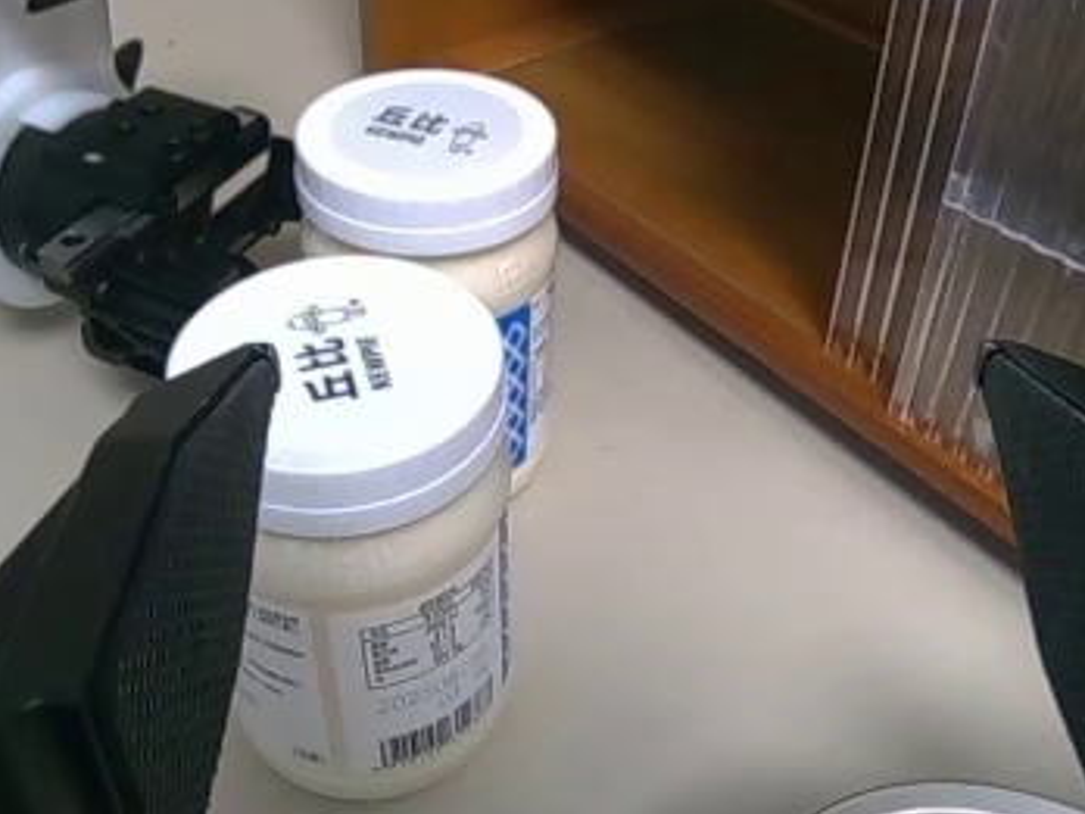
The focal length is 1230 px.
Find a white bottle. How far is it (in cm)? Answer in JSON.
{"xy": [378, 653], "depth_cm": 21.2}
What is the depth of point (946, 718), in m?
0.26
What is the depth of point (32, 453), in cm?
32.3
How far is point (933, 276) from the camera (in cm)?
27.5
